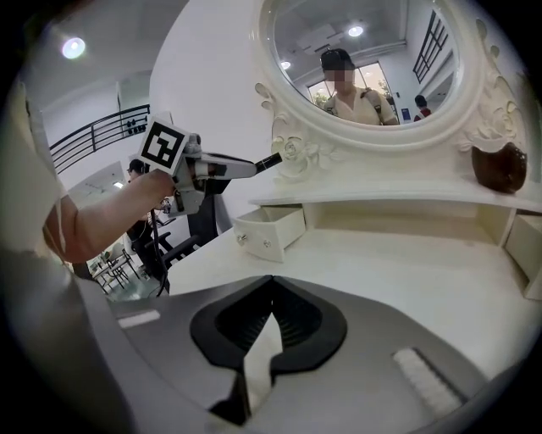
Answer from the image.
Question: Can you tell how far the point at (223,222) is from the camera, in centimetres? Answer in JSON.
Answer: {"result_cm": 103.8}

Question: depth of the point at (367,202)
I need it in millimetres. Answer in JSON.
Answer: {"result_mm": 262}

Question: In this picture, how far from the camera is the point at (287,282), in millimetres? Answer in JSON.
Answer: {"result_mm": 90}

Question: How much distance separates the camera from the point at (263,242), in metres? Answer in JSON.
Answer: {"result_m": 0.228}

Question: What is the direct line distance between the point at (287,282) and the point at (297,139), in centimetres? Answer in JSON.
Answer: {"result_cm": 32.7}

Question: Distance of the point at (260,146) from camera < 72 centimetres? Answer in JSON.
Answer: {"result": true}

